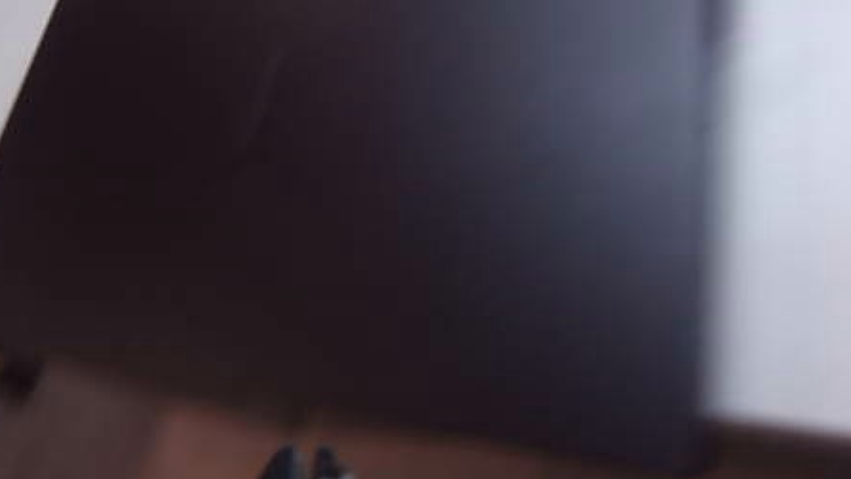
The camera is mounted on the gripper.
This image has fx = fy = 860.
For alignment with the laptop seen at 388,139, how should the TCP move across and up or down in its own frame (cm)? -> right by 0.8 cm and down by 9.8 cm
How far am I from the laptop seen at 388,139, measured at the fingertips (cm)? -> 23.4 cm
